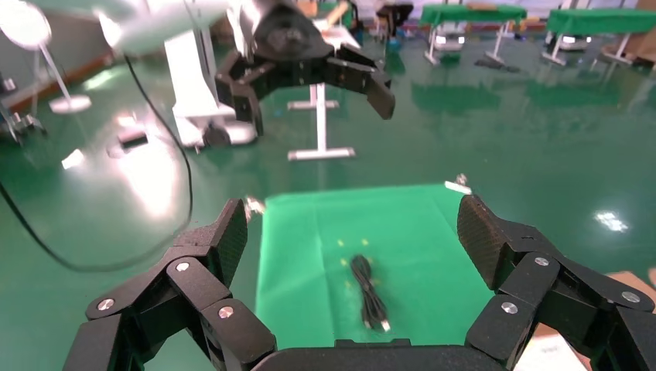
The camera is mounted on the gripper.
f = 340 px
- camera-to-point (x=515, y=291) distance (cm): 8.7
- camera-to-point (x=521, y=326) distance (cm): 7.6
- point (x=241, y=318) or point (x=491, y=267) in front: point (x=241, y=318)
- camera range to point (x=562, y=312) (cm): 9.6
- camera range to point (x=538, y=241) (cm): 11.2
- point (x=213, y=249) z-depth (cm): 11.2
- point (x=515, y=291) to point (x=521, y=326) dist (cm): 1.3
